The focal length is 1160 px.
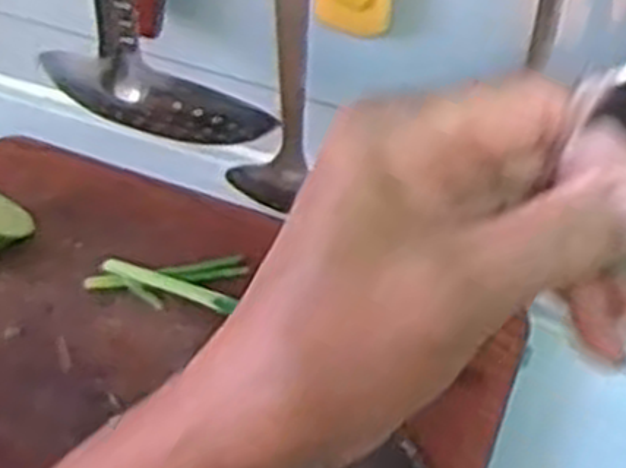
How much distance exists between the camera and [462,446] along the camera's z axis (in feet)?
2.548

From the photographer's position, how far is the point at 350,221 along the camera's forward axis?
0.953ft

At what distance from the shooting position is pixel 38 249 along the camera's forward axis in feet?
2.796

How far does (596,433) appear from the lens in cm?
80.5

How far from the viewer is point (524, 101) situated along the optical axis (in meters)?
0.295

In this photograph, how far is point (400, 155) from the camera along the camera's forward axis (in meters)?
0.293

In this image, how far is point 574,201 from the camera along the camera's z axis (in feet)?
0.950

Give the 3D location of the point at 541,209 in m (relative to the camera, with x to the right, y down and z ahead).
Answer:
(0.056, -0.006, 0.290)

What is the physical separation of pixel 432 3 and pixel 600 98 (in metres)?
0.383

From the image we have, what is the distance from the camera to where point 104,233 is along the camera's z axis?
865 millimetres

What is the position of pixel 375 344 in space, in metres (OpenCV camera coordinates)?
(0.015, 0.026, 0.285)

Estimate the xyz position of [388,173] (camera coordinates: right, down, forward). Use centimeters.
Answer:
(1.9, -1.5, 29.2)

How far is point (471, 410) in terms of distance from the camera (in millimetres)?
793
